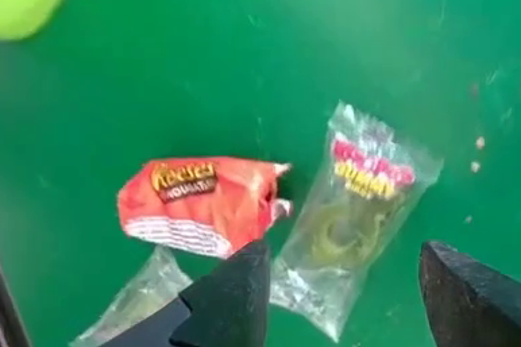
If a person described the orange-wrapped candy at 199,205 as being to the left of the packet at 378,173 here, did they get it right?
yes
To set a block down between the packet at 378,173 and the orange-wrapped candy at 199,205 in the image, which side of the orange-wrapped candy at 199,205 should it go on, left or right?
right
